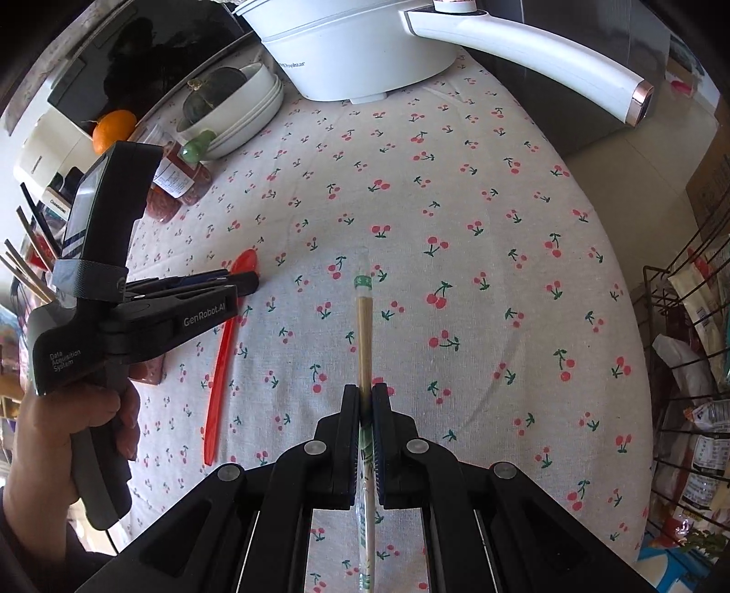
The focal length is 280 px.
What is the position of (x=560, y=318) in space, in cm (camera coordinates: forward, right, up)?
(13.6, 11.3, 0.2)

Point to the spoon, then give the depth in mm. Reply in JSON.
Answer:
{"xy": [219, 365], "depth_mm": 205}

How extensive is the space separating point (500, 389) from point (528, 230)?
0.346 feet

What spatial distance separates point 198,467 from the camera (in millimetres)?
187

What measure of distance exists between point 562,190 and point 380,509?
25.0 cm

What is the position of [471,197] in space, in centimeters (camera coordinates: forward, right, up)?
(17.7, 7.5, 8.8)

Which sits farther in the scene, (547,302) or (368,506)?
(547,302)

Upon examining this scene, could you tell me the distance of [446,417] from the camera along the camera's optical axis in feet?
0.474

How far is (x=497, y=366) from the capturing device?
0.470ft

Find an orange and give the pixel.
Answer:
(114, 130)

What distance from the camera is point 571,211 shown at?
15.0 centimetres

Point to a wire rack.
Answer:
[684,361]

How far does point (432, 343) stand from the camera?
16.0 cm

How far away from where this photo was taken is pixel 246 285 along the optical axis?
200mm

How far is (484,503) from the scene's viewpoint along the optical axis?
0.061m

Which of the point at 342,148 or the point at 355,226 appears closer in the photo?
the point at 355,226

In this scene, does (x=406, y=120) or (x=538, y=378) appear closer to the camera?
(x=538, y=378)

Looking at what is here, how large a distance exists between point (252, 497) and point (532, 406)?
0.458 ft

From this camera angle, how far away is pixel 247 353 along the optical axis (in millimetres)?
200

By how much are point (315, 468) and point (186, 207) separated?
1.240 feet
